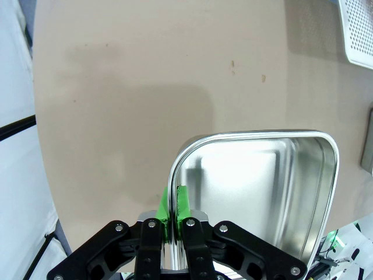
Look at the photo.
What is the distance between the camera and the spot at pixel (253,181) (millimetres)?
209mm
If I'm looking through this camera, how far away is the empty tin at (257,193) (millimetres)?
213mm
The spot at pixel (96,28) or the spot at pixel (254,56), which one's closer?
The spot at pixel (96,28)
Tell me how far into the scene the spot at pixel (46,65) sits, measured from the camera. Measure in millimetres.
269mm
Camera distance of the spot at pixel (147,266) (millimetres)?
79mm
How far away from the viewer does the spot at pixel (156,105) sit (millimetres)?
314mm
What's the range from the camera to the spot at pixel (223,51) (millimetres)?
304mm
